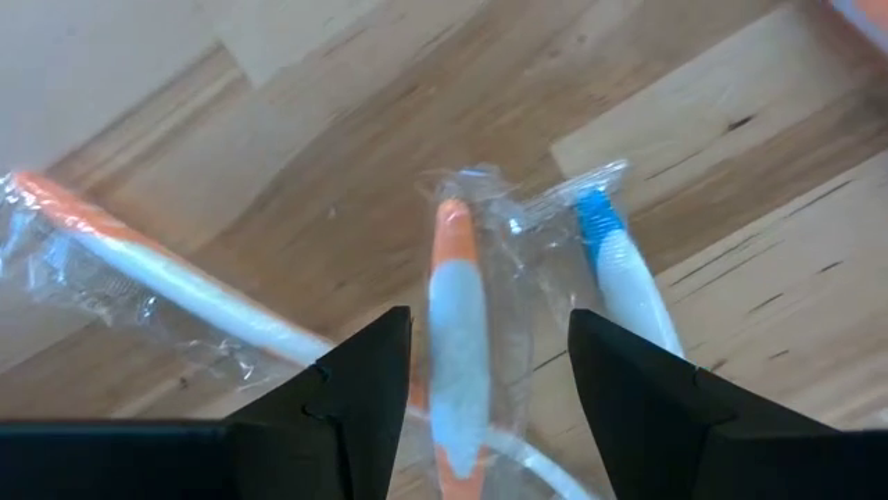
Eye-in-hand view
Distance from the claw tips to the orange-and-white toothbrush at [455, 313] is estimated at 1 centimeter.
